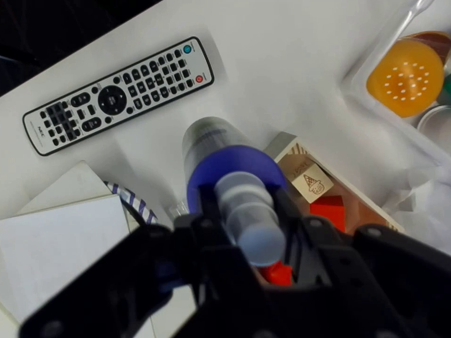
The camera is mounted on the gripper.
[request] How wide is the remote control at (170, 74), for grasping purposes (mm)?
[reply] Approximately 49 millimetres.
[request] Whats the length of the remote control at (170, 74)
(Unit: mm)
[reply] Approximately 204 millimetres.
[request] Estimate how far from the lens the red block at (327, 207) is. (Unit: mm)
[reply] Approximately 348 millimetres.
